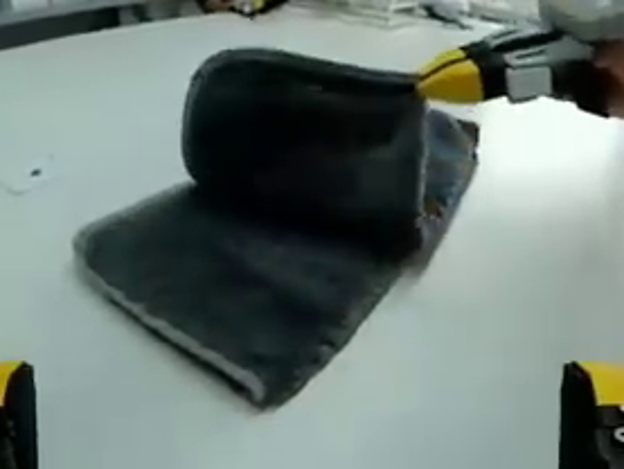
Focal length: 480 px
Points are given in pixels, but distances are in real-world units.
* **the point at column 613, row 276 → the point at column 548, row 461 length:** 18.7 centimetres
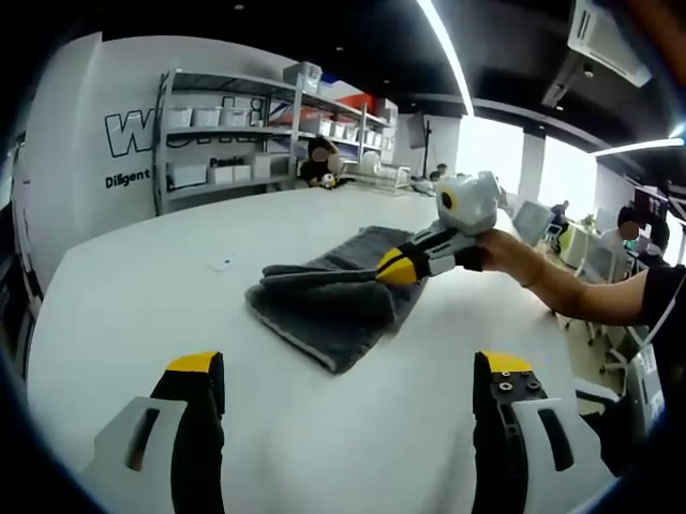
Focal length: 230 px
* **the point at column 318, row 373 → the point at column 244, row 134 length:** 299.2 centimetres
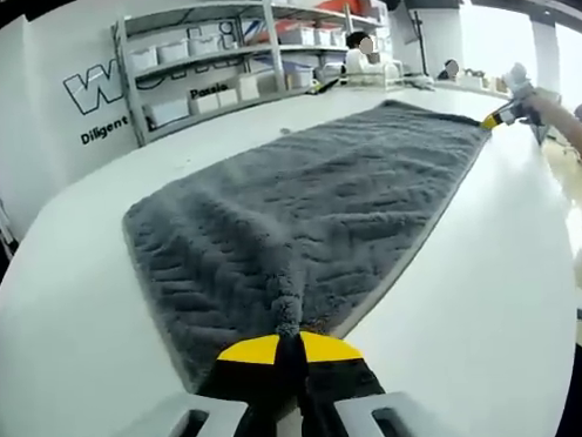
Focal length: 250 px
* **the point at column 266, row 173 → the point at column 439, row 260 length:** 22.9 centimetres
